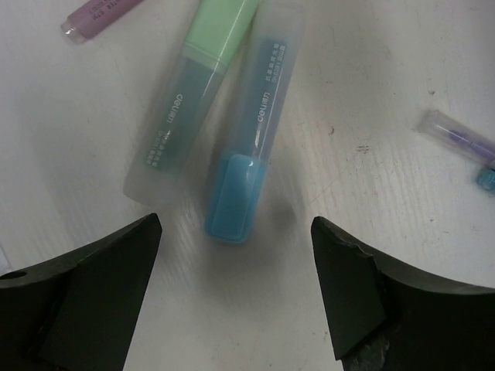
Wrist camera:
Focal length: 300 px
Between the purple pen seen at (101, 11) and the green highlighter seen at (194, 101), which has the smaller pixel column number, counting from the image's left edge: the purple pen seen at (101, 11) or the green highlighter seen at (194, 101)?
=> The purple pen.
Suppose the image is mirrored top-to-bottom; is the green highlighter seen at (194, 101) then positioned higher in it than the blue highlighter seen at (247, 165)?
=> No.
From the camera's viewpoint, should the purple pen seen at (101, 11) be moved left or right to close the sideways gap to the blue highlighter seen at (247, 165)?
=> Right.
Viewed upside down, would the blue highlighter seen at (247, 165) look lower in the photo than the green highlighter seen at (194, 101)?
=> No.
